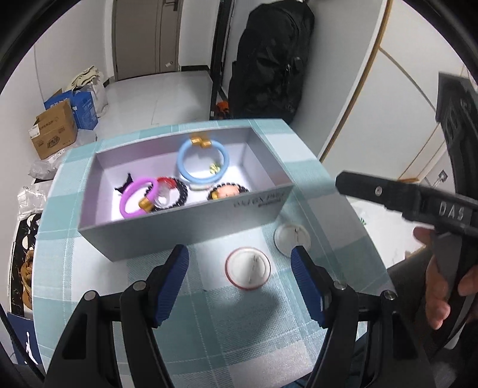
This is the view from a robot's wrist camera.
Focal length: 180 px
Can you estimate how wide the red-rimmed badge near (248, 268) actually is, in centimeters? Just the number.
4.3
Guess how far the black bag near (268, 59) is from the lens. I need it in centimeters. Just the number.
34.1
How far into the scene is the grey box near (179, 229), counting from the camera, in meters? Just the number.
0.142
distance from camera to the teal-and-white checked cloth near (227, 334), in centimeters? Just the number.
12.5
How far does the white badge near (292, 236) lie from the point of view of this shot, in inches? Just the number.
7.5
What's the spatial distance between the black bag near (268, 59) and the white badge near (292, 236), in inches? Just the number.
16.3
